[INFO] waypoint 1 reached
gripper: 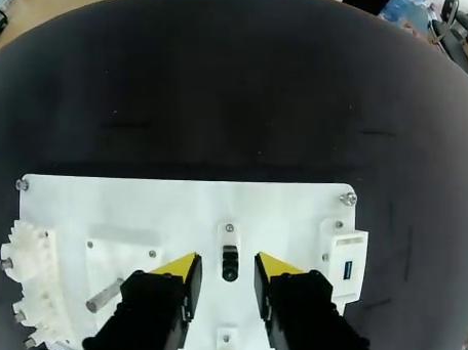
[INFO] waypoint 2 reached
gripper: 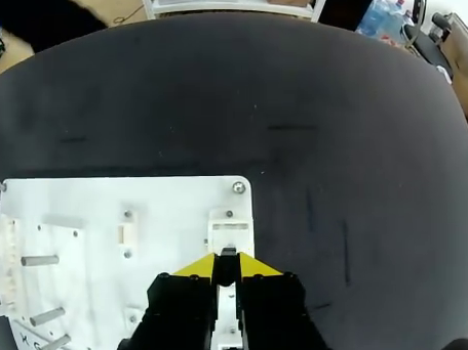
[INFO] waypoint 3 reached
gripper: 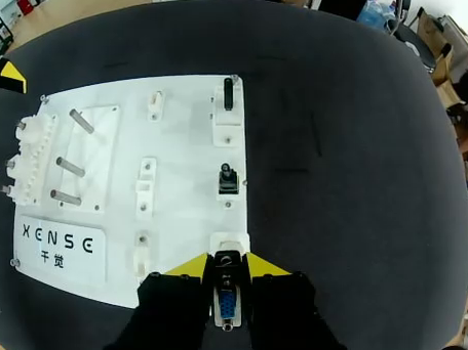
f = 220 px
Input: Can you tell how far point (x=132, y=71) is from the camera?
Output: 9.5 in
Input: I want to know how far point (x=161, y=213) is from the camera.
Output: 7.4 in
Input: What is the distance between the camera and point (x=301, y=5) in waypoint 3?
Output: 43.9 in
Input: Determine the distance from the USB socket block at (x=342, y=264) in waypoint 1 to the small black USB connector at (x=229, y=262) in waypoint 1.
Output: 2.8 in
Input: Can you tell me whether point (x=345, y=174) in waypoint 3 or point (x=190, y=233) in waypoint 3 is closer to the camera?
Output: point (x=190, y=233) in waypoint 3
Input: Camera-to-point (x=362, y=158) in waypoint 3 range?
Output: 8.8 in
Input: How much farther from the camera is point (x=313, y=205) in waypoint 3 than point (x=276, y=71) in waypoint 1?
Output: 1.8 in
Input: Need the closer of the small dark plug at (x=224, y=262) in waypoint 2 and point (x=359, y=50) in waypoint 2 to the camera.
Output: the small dark plug at (x=224, y=262) in waypoint 2
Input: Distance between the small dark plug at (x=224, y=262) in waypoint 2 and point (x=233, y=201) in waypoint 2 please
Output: 2.4 in
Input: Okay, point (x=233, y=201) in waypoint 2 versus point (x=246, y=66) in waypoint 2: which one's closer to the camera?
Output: point (x=233, y=201) in waypoint 2
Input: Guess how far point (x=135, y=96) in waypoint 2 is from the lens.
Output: 7.4 in
